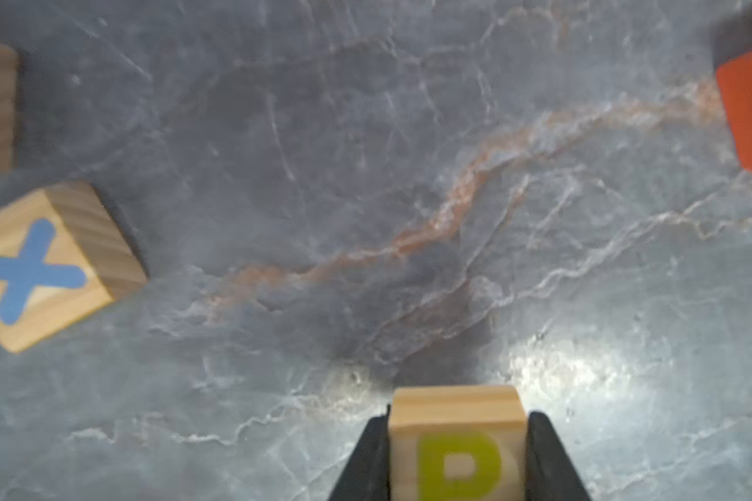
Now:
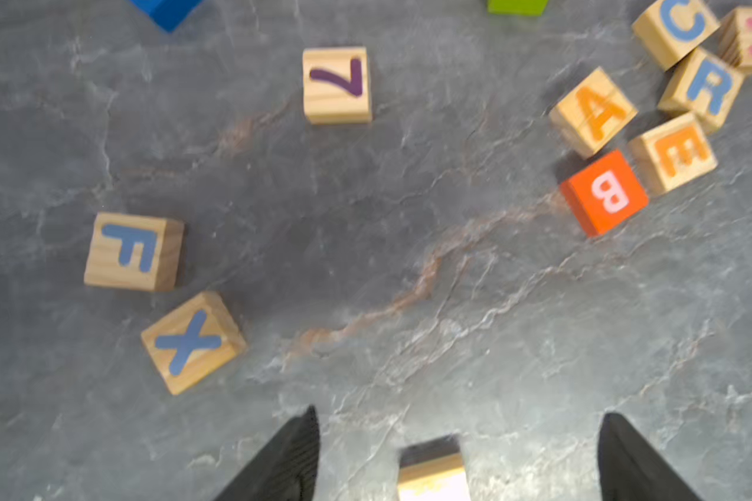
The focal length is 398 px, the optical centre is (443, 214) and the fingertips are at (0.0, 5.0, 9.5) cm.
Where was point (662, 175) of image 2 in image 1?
out of view
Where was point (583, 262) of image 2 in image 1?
[723, 212]
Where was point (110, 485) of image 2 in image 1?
out of view
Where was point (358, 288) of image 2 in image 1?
[336, 209]
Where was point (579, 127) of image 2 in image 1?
out of view
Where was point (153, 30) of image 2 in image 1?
out of view
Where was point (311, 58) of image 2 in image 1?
out of view
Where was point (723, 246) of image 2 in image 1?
out of view
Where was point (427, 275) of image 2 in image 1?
[457, 200]
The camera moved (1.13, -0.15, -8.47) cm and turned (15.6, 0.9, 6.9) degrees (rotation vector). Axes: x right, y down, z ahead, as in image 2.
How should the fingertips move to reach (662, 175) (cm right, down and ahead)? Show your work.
Same point in image 1: out of view, so can't triangulate
Depth ~ 19.3 cm
Right of the camera = (x - centre x) * depth / focal length = (662 - 443) * 19.3 / 398 = 10.6 cm
Down from the camera = (y - centre y) * depth / focal length = (175 - 214) * 19.3 / 398 = -1.9 cm
From the fingertips = (right, down, depth) - fingertips = (10.6, -1.9, 19.3) - (0.0, 5.0, 9.5) = (10.6, -6.9, 9.8) cm
Would the fingertips close on that exact spot? no
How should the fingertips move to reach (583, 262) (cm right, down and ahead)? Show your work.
Same point in image 1: (723, 212)
Lens distortion: small
Corrected for the turn = (723, 212) rotated by (-15.6, -0.9, -6.9) degrees = (725, 288)
Disparity in x = 725 - 583 = 142 px
Pixels from centre = 725 - 443 = 282 px
Depth = (focal length * move right - pixels from centre * move ahead) / disparity = (398 * 1.13 - 282 * (-8.47)) / 142 = (449.74 - (-2388.54)) / 142 = 2838.28 / 142 = 20.0 cm
Right of the camera = (x - centre x) * depth / focal length = (583 - 443) * 20.0 / 398 = 7.0 cm
Down from the camera = (y - centre y) * depth / focal length = (262 - 214) * 20.0 / 398 = 2.4 cm
From the fingertips = (right, down, depth) - fingertips = (7.0, 2.4, 20.0) - (0.0, 5.0, 9.5) = (7.0, -2.6, 10.5) cm
Would the fingertips close on that exact spot? no
